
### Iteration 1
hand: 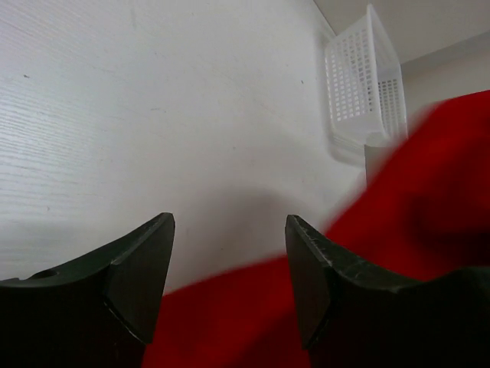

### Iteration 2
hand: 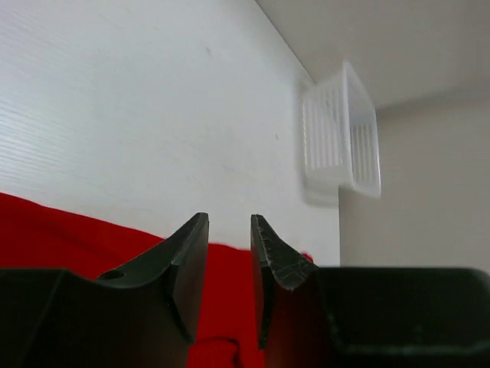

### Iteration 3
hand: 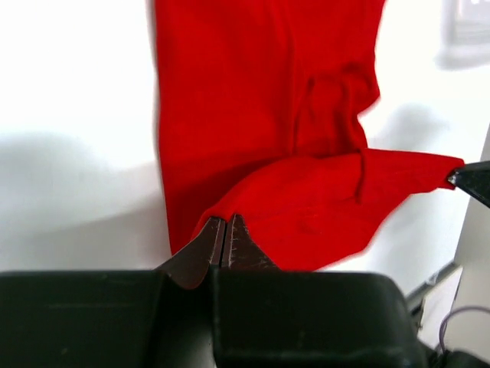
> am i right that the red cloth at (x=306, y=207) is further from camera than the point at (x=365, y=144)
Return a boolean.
false
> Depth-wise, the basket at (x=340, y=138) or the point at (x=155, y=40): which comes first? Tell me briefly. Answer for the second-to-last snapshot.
The nearer one is the point at (x=155, y=40).
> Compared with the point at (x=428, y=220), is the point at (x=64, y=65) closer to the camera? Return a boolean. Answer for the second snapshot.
true
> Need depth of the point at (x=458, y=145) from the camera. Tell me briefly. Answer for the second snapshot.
Roughly 744 mm from the viewpoint.
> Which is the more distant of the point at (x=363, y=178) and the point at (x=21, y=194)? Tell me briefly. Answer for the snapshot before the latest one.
The farther one is the point at (x=363, y=178).
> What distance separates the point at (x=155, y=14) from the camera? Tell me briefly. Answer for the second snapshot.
Looks like 322 mm.
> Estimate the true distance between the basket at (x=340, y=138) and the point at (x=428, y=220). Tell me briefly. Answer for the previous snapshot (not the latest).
Estimated: 372 mm.
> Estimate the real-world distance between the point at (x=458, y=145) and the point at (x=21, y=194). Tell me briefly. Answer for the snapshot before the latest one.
My estimate is 890 mm.
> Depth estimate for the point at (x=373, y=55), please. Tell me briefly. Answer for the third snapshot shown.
Somewhere near 282 mm.
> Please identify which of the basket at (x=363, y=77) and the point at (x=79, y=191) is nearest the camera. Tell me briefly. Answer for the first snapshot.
The point at (x=79, y=191), by the look of it.
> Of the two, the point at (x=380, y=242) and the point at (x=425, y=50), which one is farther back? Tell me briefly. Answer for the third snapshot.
The point at (x=380, y=242) is the more distant one.
